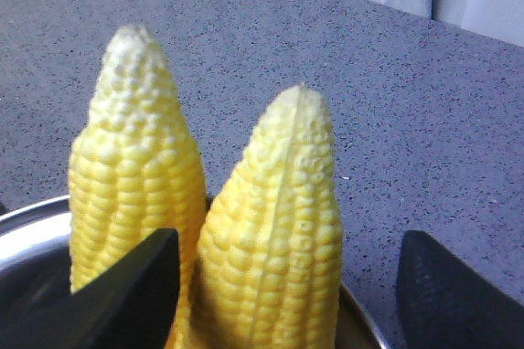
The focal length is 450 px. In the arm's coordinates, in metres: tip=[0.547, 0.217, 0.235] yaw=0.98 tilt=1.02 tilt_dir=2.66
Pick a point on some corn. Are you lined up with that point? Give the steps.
Corn: at (137, 182)
Going straight down, the gripper lands at: (294, 263)
Error right in the picture: about -0.046 m
Error up in the picture: about 0.026 m
Picture right, in the arm's axes = (cos(yaw), sin(yaw)) = (cos(0.98), sin(0.98)) = (0.557, 0.830)
Picture up, in the arm's axes = (-sin(yaw), cos(yaw)) = (-0.830, 0.557)
Move = error right * picture right + error up * picture up = -0.046 * (0.557, 0.830) + 0.026 * (-0.830, 0.557) = (-0.047, -0.024) m
Target = tip + move = (0.547, 0.217) + (-0.047, -0.024) = (0.500, 0.193) m
Length of the move = sqrt((-0.047)^2 + (-0.024)^2) = 0.053 m
Lined up (within 0.02 m)? 0.053 >= 0.02, so no
